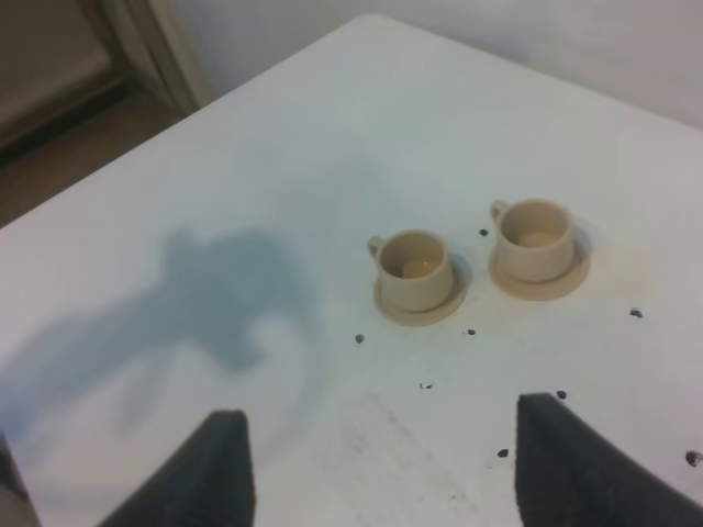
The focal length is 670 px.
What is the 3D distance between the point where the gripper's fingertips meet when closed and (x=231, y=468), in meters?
0.028

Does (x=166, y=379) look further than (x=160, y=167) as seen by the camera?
No

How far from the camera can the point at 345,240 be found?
1.900 feet

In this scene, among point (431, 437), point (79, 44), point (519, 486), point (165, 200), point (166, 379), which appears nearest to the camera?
point (519, 486)

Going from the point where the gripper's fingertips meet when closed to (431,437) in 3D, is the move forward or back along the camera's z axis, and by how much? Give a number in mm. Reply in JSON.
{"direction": "forward", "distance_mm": 317}

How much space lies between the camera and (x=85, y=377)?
0.537m

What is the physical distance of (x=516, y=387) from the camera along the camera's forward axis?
1.472 feet

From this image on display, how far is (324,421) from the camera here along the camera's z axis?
1.517 feet

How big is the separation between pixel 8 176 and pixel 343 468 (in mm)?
1957

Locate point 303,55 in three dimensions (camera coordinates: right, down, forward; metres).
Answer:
(-0.061, -0.253, 0.813)

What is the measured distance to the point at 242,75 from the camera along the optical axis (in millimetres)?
1296

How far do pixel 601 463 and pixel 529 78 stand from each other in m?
0.645

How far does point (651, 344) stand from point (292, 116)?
441mm

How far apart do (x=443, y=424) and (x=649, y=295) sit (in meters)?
0.174

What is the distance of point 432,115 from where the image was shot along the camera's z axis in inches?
26.54

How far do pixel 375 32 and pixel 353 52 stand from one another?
45 mm

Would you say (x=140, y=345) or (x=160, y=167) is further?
(x=160, y=167)

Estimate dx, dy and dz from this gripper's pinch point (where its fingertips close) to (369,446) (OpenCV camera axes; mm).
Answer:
(8, 90, 322)

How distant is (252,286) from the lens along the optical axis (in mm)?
566

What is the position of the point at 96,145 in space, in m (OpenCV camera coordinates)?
(-0.788, -0.364, 2.060)

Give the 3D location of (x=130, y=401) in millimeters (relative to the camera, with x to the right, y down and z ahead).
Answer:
(-170, 104, 512)

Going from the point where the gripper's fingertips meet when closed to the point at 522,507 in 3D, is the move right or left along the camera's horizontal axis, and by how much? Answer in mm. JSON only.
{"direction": "right", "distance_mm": 27}

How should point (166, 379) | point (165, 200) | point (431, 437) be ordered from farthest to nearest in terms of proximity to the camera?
point (165, 200), point (166, 379), point (431, 437)

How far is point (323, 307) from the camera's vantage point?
1.749 feet

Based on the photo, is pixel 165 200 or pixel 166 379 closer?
pixel 166 379

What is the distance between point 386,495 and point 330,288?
183mm

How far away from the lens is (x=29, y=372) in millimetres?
554
